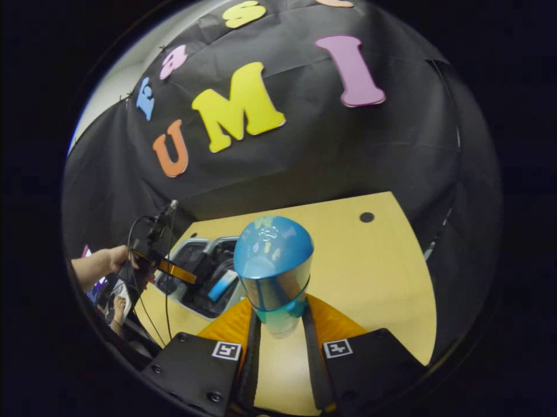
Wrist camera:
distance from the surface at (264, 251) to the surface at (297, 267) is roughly 1.5 centimetres
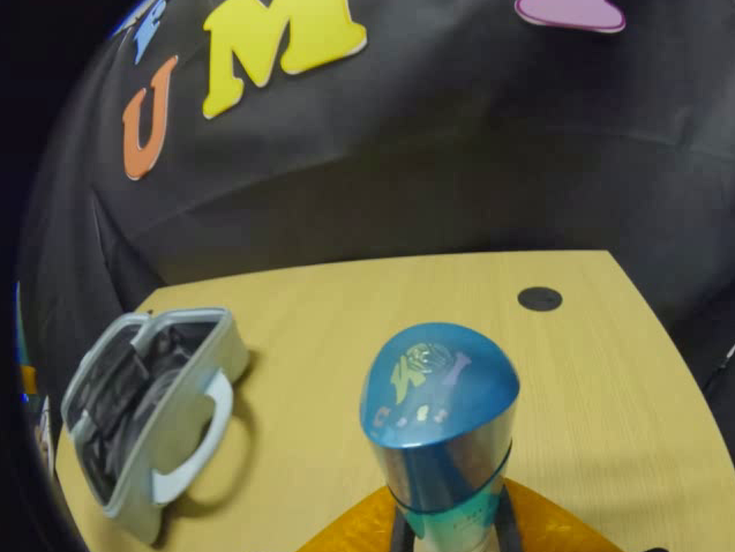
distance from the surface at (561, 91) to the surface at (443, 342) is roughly 57.7 centimetres
